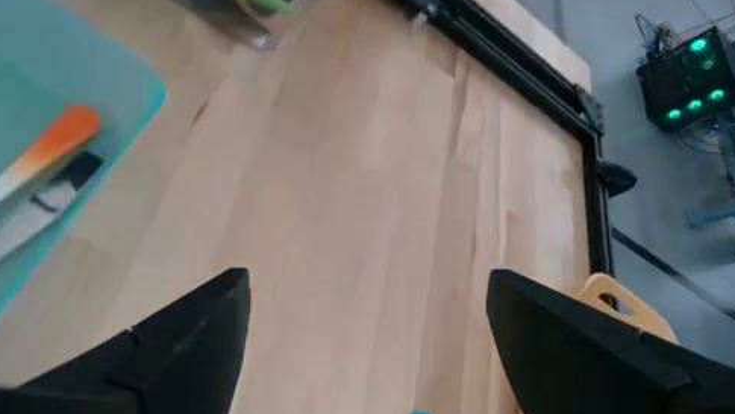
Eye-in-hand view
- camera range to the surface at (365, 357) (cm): 37.4
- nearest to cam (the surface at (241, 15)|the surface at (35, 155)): surface at (35, 155)
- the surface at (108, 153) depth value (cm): 30.6
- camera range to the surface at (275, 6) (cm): 38.0
